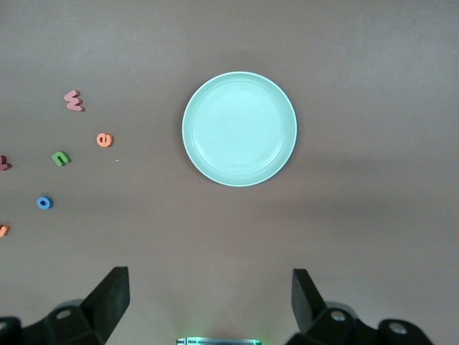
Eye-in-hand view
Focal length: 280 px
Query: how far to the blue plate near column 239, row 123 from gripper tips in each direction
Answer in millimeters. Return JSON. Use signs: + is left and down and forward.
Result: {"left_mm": -29, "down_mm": -109, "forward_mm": 346}
